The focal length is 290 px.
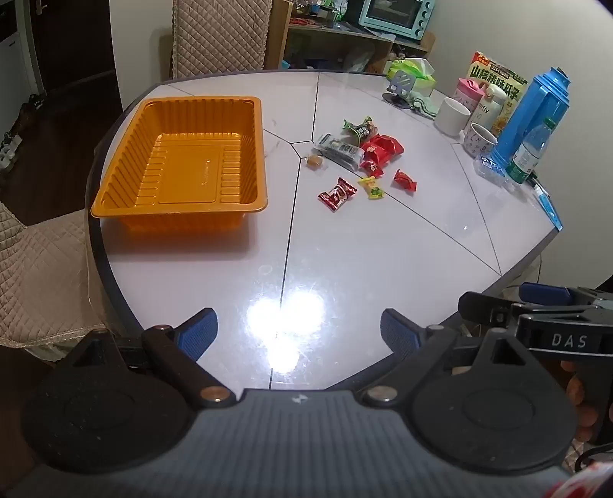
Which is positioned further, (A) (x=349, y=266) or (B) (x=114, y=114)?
(B) (x=114, y=114)

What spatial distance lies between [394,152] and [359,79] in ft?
1.402

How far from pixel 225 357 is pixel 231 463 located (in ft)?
0.872

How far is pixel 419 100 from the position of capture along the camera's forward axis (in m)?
0.686

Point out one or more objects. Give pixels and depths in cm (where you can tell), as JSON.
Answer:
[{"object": "orange ribbed plastic tray", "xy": [184, 111], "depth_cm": 44.3}, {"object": "snacks", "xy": [356, 157], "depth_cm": 48.3}, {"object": "round white table", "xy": [345, 249], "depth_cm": 39.0}, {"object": "blue thermos", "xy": [536, 115]}]

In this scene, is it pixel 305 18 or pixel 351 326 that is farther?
pixel 305 18

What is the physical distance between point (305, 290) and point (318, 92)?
544 mm

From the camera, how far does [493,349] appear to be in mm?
71

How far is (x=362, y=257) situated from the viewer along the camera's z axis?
1.275 feet

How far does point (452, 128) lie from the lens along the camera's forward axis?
0.648m

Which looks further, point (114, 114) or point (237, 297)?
point (114, 114)

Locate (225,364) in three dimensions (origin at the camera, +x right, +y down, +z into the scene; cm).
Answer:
(-7.9, 13.0, 27.8)

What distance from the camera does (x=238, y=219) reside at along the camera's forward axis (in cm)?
35.4

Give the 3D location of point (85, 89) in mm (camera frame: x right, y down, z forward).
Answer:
(-2012, -1434, 1832)

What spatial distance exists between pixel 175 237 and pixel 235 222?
8.4 centimetres

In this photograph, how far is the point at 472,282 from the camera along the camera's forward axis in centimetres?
39.9

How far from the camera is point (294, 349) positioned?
0.301 metres

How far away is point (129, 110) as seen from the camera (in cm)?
50.2
